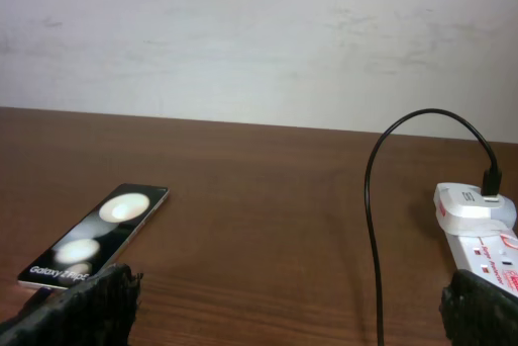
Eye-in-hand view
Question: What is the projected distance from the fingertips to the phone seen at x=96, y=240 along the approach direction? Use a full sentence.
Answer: Along the tool axis, the phone seen at x=96, y=240 sits beyond the tool tip by 0.205 m.

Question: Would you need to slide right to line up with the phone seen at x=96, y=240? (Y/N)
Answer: N.

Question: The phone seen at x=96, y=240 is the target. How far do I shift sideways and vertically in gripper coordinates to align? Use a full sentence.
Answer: The sideways and vertical offset from the gripper's axis to the phone seen at x=96, y=240 is 0.210 m left and 0.145 m down.

